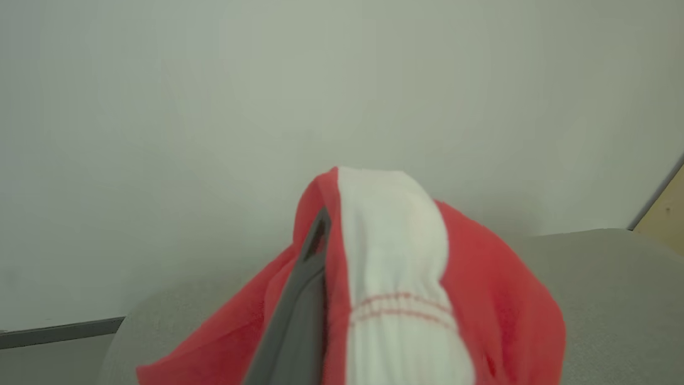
(1) Find the depth of the surface at (x=36, y=11).
Solution: roughly 31.2 cm
(2) How far away does the surface at (x=554, y=31) sit from the point where this was shot?
Solution: roughly 47.0 cm
(3) Tell me the distance from the viewpoint to the surface at (x=457, y=36).
Solution: roughly 44.5 cm
